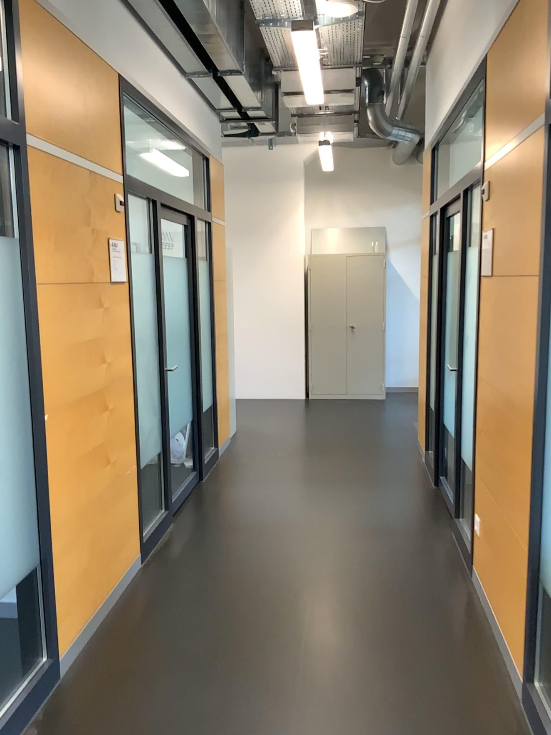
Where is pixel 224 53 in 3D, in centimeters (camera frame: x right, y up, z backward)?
(-34, 209, -441)

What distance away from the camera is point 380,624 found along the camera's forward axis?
9.89 feet

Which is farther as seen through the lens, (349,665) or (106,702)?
(349,665)

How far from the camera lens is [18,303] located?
2.34 m

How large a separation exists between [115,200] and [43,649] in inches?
80.7

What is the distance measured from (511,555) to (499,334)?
93 cm

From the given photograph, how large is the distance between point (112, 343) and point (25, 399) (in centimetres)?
91

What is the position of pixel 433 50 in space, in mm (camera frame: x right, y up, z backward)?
(1105, 2213, -4632)

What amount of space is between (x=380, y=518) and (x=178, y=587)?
1505mm

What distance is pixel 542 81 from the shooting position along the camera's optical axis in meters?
2.16

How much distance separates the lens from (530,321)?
2335mm

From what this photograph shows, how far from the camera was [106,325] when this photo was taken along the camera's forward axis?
3.18 meters

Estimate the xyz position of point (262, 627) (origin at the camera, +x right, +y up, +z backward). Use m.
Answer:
(-0.06, -1.18, -3.01)

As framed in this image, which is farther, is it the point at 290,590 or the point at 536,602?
the point at 290,590

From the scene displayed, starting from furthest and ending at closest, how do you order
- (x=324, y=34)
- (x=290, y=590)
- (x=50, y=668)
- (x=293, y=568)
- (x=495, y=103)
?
(x=324, y=34)
(x=293, y=568)
(x=290, y=590)
(x=495, y=103)
(x=50, y=668)

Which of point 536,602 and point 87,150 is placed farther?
point 87,150

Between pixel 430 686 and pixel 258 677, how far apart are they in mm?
667

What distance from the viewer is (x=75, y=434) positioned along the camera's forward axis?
281 centimetres

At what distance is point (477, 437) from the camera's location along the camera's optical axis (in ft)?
10.7

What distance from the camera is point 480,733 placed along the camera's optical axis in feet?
7.54

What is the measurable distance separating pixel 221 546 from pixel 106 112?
245 cm

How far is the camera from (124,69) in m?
3.59

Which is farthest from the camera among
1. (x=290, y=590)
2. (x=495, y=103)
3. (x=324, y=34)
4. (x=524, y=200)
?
(x=324, y=34)
